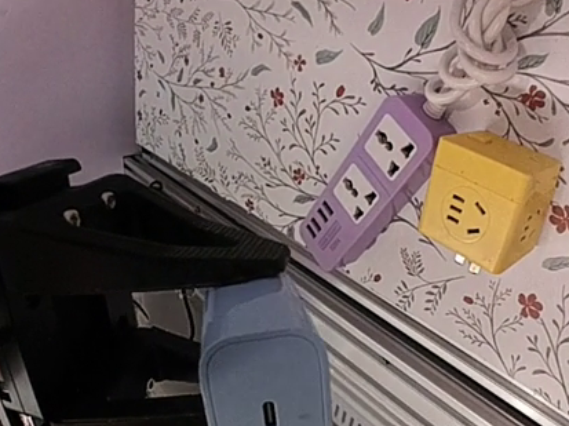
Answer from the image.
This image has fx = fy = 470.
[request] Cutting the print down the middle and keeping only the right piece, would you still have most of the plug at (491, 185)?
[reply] yes
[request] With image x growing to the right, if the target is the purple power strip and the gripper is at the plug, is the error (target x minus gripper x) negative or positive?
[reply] negative
